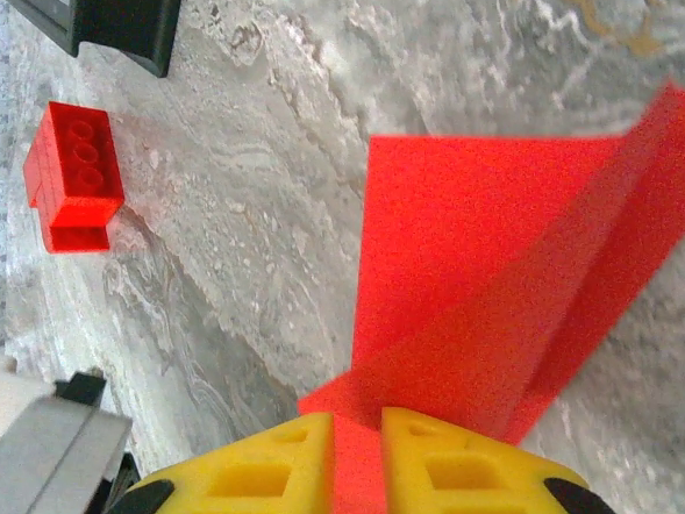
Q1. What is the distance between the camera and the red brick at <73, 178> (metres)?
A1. 0.261

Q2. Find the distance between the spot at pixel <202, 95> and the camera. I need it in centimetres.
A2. 20.7

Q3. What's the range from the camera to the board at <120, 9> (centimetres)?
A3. 20.8

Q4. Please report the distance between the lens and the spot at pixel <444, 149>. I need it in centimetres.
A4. 11.9

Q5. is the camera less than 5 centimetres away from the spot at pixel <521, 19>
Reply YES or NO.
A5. NO

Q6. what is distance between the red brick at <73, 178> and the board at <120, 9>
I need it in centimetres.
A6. 10.1

